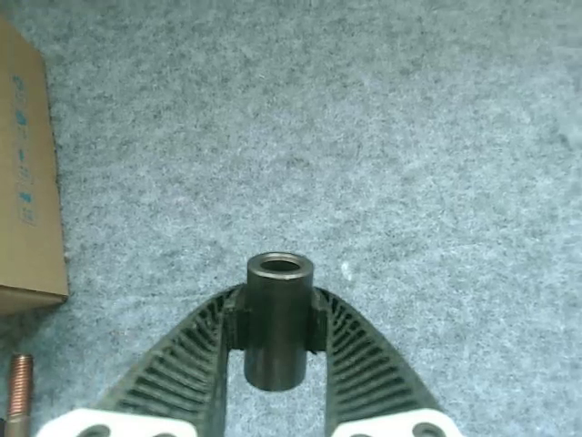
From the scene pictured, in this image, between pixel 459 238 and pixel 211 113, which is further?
pixel 211 113

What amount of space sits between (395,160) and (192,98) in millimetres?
120

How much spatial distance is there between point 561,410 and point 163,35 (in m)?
0.286

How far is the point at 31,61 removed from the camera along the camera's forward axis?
234 millimetres

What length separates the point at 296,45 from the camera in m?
0.240

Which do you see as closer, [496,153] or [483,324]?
[483,324]

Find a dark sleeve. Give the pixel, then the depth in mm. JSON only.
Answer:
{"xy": [277, 329], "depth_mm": 114}

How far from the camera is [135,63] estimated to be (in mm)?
246

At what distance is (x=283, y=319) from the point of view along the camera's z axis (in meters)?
0.113

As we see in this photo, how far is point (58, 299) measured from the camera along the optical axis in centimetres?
20.5

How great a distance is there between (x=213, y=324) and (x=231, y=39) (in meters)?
0.194

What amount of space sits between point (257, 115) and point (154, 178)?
0.220 ft

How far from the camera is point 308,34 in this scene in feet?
0.792

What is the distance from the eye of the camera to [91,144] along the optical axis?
0.234m

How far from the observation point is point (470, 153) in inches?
8.37

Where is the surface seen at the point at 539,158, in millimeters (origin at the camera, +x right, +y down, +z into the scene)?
(121, -30, 209)

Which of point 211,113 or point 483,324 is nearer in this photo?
point 483,324

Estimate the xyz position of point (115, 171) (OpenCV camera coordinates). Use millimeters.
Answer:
(-103, -26, 228)
